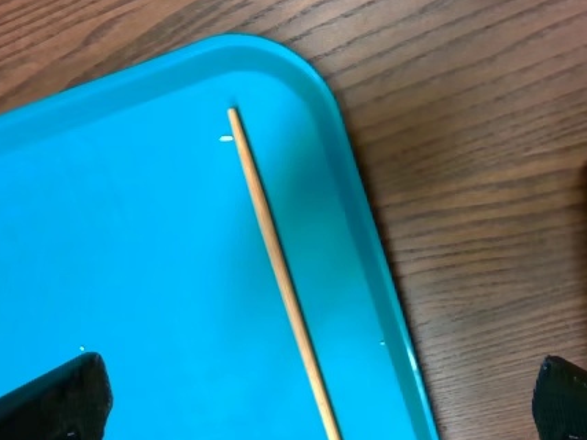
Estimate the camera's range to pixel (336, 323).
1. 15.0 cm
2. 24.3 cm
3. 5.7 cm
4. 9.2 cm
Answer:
2.
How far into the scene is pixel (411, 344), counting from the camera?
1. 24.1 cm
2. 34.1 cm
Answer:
1.
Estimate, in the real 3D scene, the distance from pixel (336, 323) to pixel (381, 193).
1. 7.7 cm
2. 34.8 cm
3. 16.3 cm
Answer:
1.
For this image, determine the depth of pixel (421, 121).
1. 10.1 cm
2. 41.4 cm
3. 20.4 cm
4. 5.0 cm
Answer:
3.
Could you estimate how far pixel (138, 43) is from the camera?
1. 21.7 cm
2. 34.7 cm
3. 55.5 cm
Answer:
1.
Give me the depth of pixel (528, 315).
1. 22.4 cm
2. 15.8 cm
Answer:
1.
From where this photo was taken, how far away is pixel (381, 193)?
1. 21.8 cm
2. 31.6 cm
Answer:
1.
